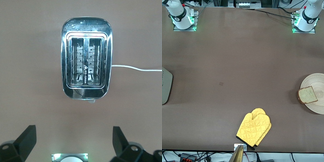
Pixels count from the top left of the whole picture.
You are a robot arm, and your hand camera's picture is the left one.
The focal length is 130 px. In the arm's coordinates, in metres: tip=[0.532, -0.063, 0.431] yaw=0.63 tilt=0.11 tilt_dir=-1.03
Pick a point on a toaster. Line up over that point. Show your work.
Toaster: at (86, 72)
Where the gripper would land: (80, 81)
Error right in the picture ≈ 0.017 m
Error up in the picture ≈ 0.031 m
Picture right, in the arm's axes = (cos(yaw), sin(yaw)) = (cos(0.63), sin(0.63)) = (0.808, 0.589)
Picture up, in the arm's axes = (-sin(yaw), cos(yaw)) = (-0.589, 0.808)
Move = error right · picture right + error up · picture up = 0.017 · (0.808, 0.589) + 0.031 · (-0.589, 0.808) = (-0.005, 0.035) m
New position = tip + move = (0.532, -0.063) + (-0.005, 0.035) = (0.527, -0.028) m
Distance to move = √((-0.005)² + 0.035²) = 0.035 m
Already lined up (within 0.02 m)? 0.035 ≥ 0.02, so no
